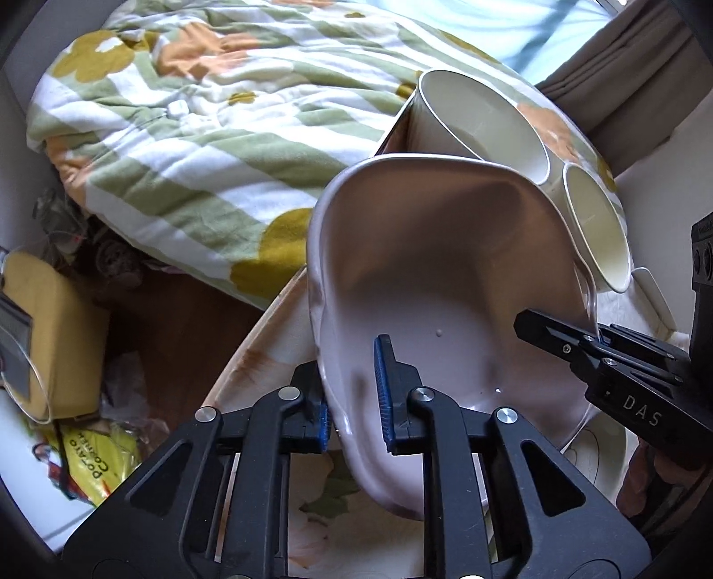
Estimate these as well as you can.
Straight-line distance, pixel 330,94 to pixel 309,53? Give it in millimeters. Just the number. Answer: 178
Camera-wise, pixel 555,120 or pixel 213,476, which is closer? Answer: pixel 213,476
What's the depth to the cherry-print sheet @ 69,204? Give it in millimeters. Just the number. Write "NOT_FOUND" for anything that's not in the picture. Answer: NOT_FOUND
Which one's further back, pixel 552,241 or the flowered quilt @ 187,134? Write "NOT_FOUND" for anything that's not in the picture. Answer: flowered quilt @ 187,134
